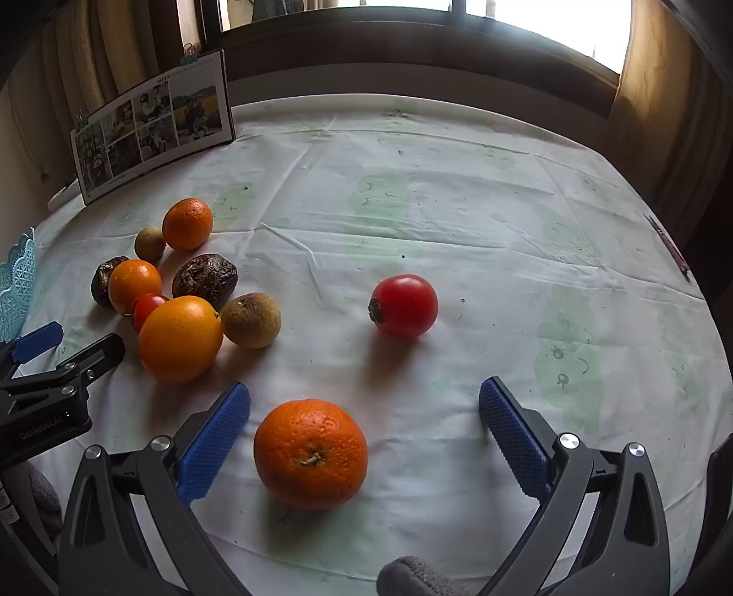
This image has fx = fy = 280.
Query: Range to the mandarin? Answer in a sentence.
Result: Looking through the camera, the mandarin is about 7.1 cm away.
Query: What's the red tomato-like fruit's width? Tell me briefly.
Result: The red tomato-like fruit has a width of 2.9 cm.
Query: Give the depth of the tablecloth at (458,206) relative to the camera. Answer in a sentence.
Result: The distance between the lens and the tablecloth is 18.8 cm.
